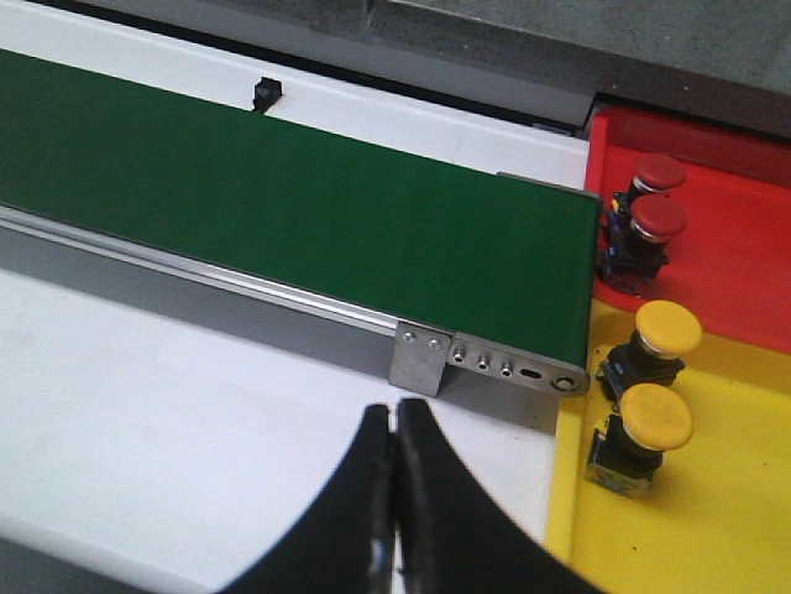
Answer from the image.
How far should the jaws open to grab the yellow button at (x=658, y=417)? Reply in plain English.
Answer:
roughly 1.4 inches
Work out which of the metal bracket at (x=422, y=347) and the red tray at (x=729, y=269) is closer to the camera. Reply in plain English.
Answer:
The metal bracket is closer to the camera.
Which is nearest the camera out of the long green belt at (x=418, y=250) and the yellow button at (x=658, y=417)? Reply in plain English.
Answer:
The yellow button, it seems.
